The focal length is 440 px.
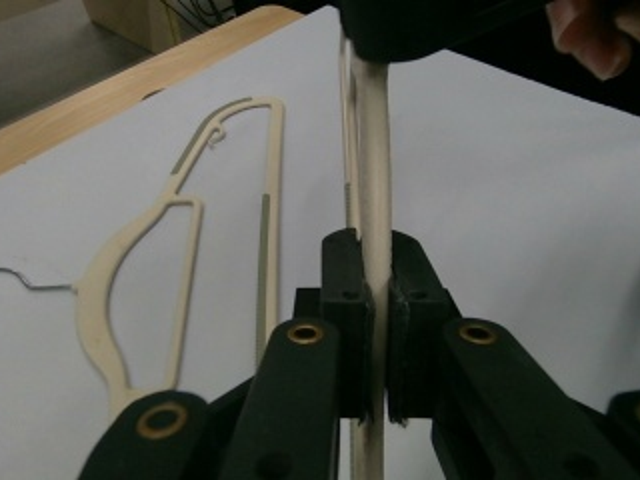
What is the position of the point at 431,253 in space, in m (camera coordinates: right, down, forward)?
(0.077, 0.009, 0.301)

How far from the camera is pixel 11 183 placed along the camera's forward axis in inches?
13.52

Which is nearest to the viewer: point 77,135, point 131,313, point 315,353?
point 315,353

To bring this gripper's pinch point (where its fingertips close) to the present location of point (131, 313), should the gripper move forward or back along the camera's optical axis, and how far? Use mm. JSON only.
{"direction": "forward", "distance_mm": 157}

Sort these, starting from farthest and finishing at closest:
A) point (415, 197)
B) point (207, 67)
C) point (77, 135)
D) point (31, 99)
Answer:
point (31, 99), point (207, 67), point (77, 135), point (415, 197)

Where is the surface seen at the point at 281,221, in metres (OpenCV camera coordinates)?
(-0.029, -0.014, 0.320)

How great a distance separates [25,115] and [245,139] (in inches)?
55.63

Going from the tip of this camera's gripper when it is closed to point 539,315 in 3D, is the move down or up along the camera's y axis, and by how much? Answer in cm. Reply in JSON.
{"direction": "down", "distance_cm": 3.9}

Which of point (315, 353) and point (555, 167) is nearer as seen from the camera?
point (315, 353)

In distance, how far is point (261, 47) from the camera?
19.00 inches

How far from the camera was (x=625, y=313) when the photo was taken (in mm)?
269

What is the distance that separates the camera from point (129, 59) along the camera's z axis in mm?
1630

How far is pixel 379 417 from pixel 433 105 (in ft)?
1.239

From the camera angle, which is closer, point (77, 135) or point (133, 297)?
point (133, 297)

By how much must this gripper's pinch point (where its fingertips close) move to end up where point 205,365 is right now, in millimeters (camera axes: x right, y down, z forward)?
(-76, 64, 136)

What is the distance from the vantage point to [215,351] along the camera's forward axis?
0.255m

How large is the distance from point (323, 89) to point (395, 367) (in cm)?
38.9

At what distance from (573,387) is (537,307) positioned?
52 millimetres

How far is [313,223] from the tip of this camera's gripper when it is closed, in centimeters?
20.7

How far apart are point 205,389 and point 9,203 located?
8.84 inches

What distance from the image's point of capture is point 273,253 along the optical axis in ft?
0.974

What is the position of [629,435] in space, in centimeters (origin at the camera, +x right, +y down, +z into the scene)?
(3.9, 2.5, 5.4)

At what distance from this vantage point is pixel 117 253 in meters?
0.297

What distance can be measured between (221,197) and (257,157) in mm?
52

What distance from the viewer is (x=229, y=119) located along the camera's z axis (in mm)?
398

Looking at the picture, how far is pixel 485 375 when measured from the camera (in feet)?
0.200

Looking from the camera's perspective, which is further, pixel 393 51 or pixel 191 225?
pixel 191 225
